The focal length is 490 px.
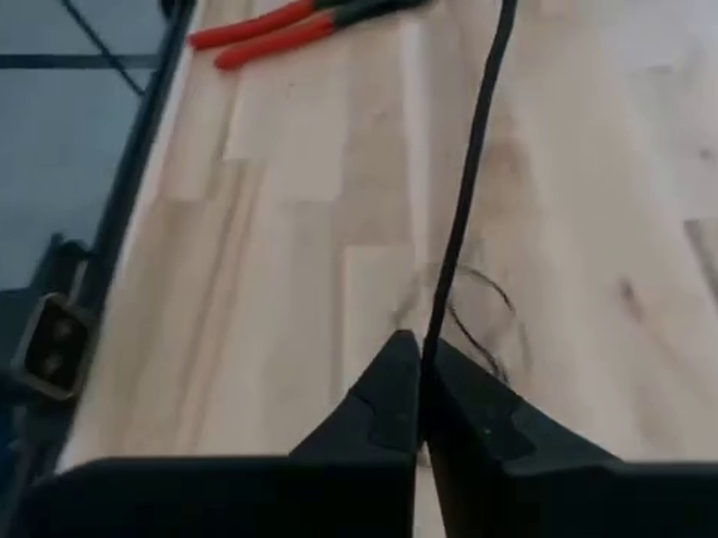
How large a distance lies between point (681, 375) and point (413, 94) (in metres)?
0.263

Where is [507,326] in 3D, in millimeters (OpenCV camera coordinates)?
(86, 33, 276)

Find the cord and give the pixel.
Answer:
(436,332)

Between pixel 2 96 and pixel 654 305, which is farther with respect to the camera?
pixel 2 96

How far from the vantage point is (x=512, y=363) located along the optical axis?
0.264 meters

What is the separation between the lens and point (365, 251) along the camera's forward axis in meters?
0.303

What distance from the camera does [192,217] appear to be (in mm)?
318

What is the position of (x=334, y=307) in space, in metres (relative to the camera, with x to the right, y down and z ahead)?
(-0.014, 0.022, 0.284)

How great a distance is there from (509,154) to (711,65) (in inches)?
8.25

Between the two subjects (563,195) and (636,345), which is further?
(563,195)

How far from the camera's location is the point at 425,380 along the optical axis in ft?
0.290

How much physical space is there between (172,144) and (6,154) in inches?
55.14

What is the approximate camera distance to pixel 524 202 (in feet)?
1.051

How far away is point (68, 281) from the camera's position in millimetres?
267

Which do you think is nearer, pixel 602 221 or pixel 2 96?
pixel 602 221

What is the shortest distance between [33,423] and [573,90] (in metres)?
0.419

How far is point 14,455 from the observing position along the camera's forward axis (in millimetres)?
244

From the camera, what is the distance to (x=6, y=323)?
22.3cm
